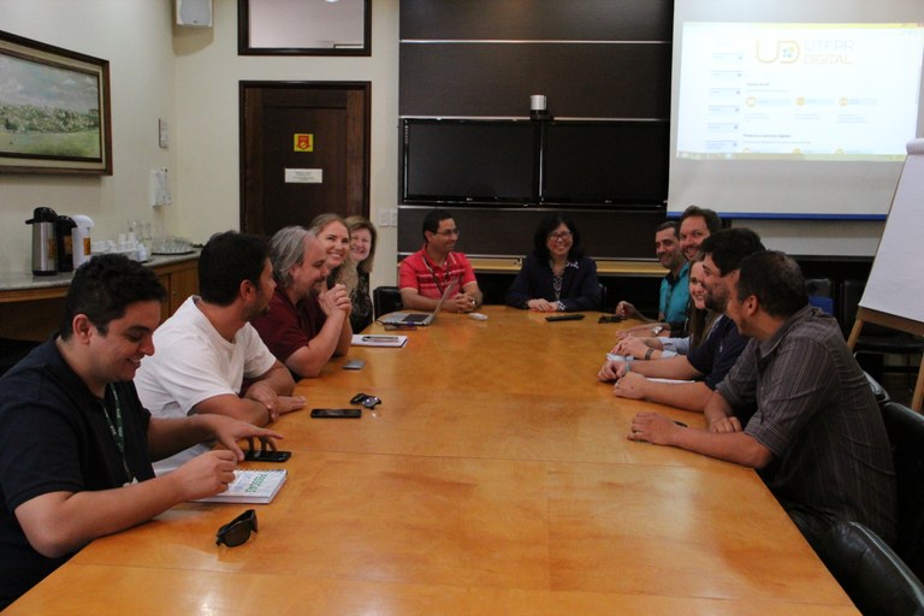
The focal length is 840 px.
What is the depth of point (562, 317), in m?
4.645
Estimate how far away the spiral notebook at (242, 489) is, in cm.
171.8
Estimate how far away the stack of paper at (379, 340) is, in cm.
364.3
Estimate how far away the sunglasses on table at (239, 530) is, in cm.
148.3
